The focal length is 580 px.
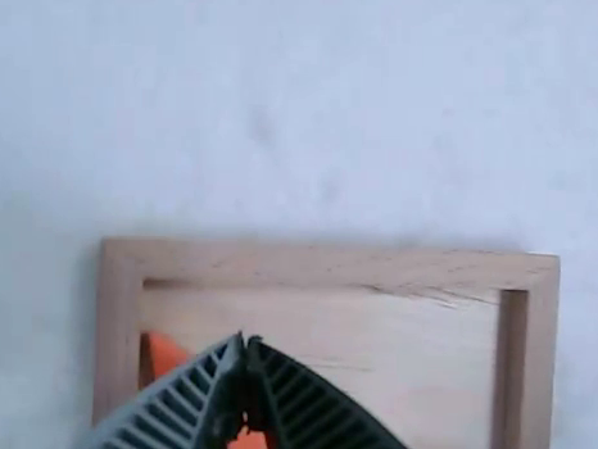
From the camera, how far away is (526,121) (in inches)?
6.58

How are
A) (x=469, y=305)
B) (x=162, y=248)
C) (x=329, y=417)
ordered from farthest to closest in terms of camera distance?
(x=469, y=305), (x=162, y=248), (x=329, y=417)

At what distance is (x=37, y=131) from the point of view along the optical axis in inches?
5.46

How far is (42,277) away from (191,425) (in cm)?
6.2

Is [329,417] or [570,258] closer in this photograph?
[329,417]

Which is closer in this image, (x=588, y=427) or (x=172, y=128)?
(x=172, y=128)

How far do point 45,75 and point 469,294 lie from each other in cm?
12.2

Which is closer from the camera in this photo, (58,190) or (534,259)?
(58,190)

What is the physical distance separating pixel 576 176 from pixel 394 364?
0.076 m

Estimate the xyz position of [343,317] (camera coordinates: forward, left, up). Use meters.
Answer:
(0.153, -0.012, -0.025)

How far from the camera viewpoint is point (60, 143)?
0.459 feet

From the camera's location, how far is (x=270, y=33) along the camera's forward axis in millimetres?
152

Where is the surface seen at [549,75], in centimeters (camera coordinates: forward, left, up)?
(16.9, -7.0, 4.2)

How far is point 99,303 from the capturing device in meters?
0.135

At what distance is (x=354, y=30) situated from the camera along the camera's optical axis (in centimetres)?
15.7

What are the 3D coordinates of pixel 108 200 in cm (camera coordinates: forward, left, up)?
(14.2, 4.7, 0.6)

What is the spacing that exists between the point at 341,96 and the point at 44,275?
8.8 centimetres

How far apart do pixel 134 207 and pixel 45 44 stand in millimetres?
44

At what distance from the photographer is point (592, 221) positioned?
0.171m

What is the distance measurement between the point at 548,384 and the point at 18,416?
0.142m

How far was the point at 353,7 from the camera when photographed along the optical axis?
15.7 cm

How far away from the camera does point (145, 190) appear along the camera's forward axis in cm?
14.4

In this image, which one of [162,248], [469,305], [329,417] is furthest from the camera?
[469,305]
